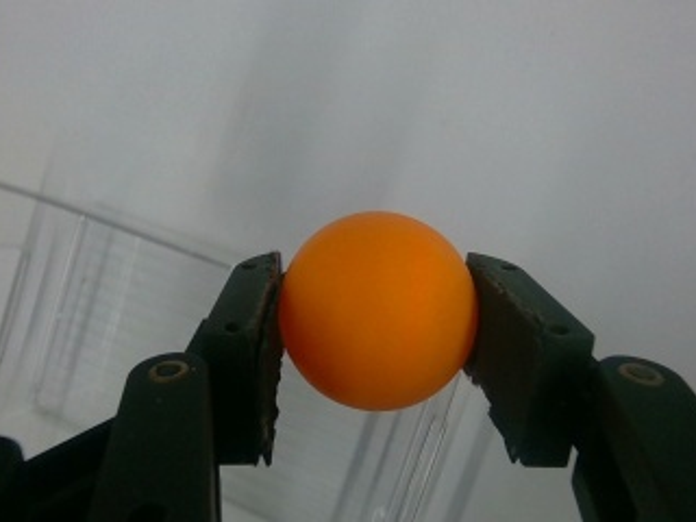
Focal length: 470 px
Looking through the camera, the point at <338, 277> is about 8 centimetres away.
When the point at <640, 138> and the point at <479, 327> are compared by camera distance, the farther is the point at <640, 138>.
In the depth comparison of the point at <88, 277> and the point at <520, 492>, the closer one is the point at <520, 492>.
